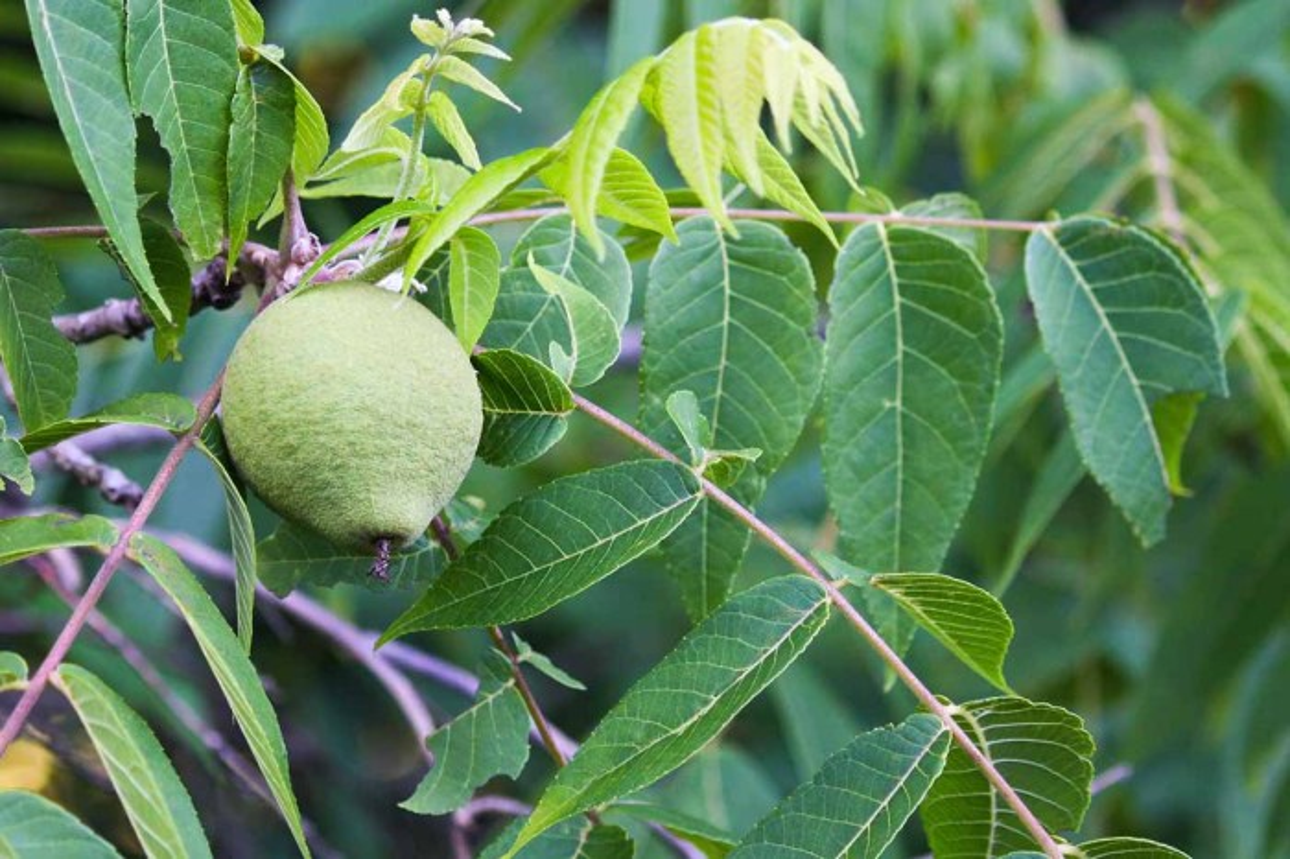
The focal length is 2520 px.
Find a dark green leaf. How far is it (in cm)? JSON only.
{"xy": [686, 699], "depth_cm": 46.9}
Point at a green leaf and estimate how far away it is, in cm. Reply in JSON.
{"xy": [728, 373], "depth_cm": 54.2}
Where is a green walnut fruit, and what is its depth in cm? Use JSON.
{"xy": [352, 415], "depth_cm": 46.1}
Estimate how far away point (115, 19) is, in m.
0.480
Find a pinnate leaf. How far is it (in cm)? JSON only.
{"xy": [905, 393], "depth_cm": 55.7}
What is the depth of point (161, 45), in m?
0.482
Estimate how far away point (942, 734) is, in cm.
47.9
